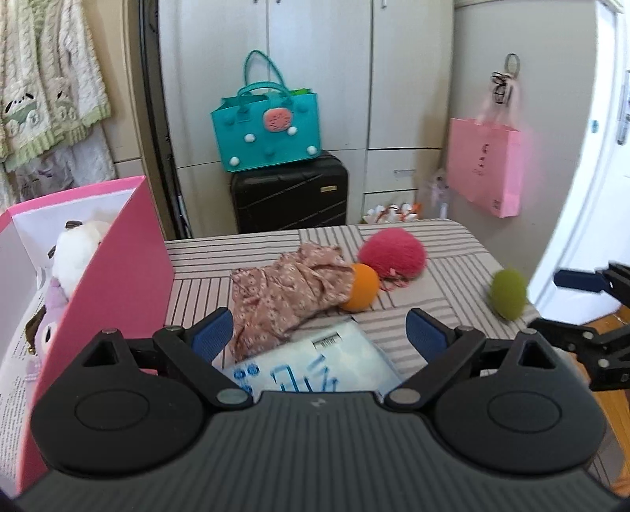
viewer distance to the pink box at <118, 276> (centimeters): 16
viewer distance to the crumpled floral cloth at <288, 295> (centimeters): 21
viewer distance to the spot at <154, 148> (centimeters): 69
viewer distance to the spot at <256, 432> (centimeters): 5
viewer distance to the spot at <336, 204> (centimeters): 92
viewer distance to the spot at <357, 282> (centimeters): 23
